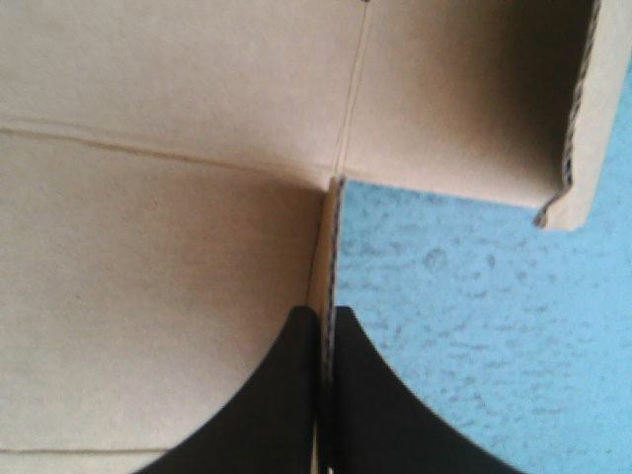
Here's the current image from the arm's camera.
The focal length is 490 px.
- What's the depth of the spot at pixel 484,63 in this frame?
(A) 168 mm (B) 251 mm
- A
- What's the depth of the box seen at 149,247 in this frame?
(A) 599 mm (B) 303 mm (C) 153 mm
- C
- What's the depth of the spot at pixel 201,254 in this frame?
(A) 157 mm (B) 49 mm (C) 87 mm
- A
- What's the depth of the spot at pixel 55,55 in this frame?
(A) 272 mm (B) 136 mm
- B
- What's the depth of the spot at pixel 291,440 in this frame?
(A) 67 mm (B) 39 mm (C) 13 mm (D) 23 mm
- A
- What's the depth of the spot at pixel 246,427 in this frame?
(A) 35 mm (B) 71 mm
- B
